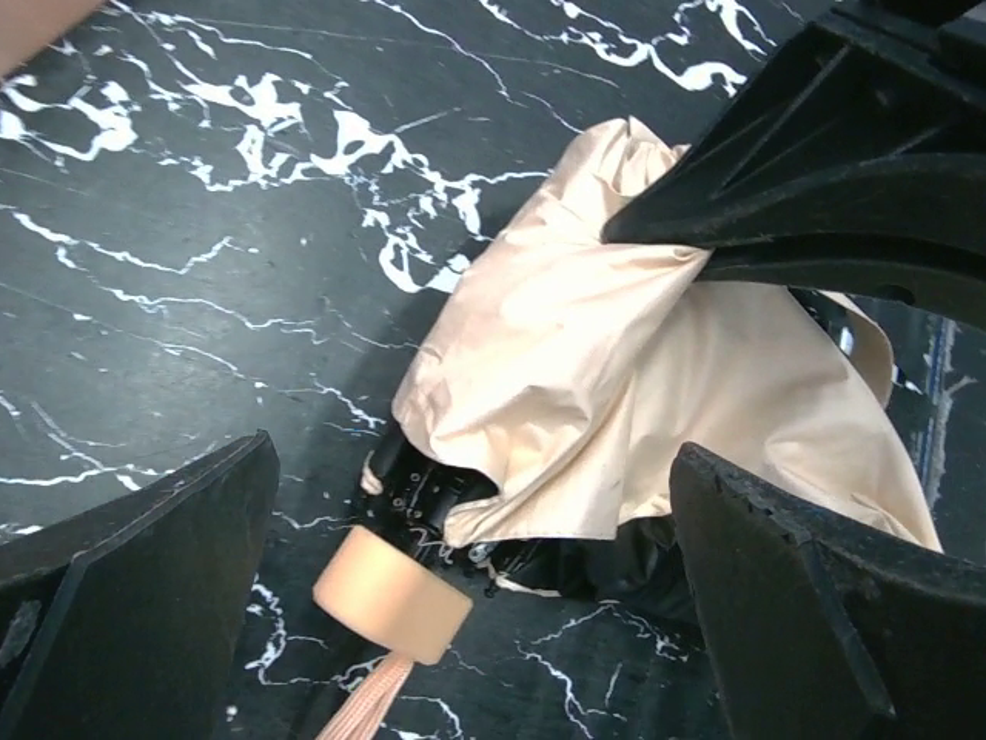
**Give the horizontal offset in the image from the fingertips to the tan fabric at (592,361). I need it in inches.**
The left-right offset of the tan fabric at (592,361) with respect to the end effector is 1.3 inches to the right.

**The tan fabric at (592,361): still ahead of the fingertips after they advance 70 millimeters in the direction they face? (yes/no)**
No

